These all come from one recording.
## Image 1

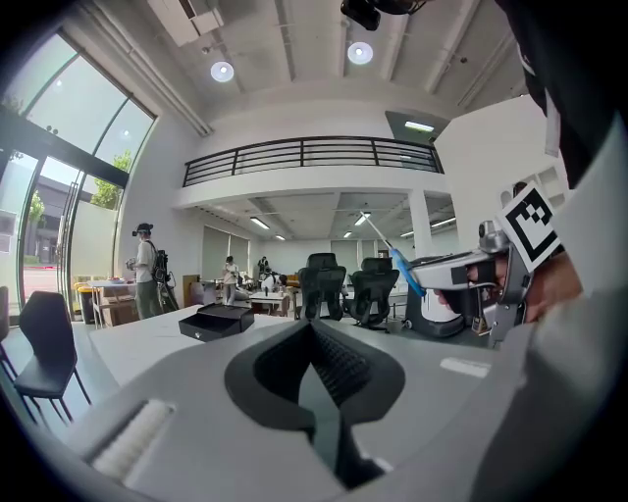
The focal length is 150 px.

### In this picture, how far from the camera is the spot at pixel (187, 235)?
Roughly 3.3 metres.

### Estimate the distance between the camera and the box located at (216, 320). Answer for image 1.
Roughly 0.6 metres.

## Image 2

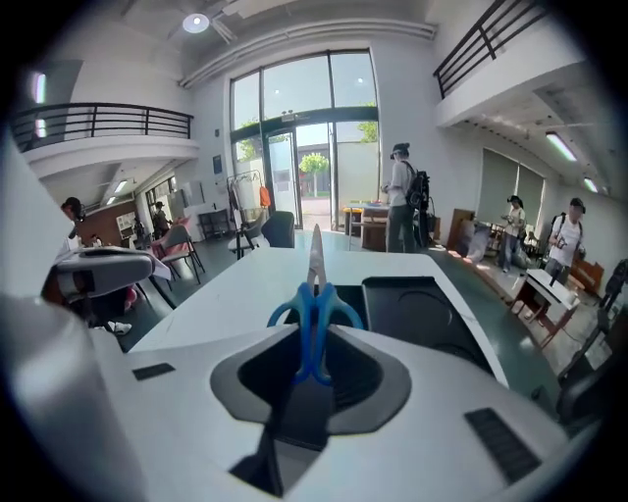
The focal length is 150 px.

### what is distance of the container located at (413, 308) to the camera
Roughly 0.2 metres.

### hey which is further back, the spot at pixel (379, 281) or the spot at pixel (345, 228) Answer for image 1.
The spot at pixel (345, 228).

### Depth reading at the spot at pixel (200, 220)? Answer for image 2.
Roughly 3.7 metres.

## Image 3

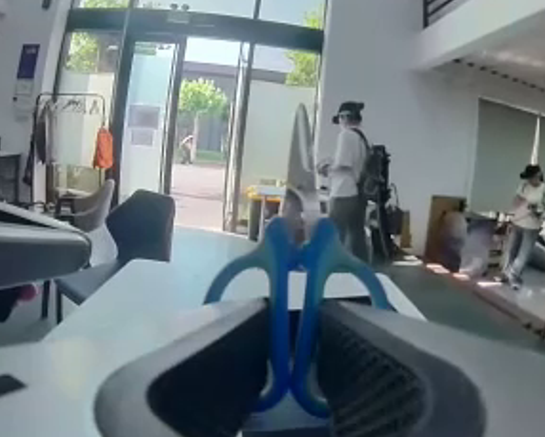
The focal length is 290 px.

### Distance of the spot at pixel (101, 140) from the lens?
Roughly 3.1 metres.

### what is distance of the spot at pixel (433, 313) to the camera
Roughly 2.2 metres.

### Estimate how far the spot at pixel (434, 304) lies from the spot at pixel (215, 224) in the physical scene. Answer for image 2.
Roughly 4.9 metres.

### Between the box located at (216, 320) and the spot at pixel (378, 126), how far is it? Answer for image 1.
Roughly 4.5 metres.

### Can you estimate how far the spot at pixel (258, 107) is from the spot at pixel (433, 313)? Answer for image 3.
Roughly 3.0 metres.

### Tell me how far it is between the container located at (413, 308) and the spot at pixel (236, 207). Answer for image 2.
Roughly 4.2 metres.

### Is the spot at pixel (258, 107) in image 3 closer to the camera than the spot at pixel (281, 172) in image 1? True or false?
False.

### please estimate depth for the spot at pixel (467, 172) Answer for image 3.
Roughly 3.6 metres.

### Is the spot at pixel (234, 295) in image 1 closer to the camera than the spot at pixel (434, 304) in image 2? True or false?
False.

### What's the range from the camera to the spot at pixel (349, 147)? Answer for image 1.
Roughly 2.7 metres.

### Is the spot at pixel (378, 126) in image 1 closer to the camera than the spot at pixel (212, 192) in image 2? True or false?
True.

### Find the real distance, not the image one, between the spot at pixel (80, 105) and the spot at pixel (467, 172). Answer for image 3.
Roughly 5.4 metres.

